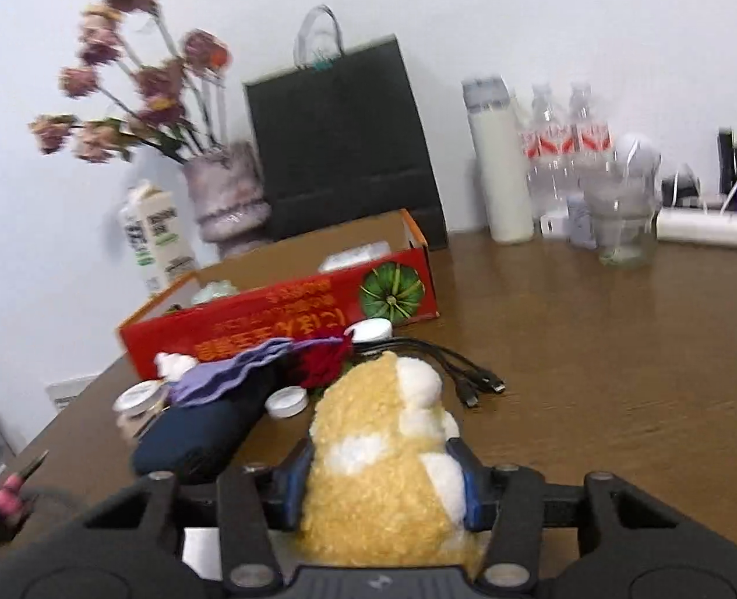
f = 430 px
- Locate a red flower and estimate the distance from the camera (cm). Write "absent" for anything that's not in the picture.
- (324, 363), 31.6cm
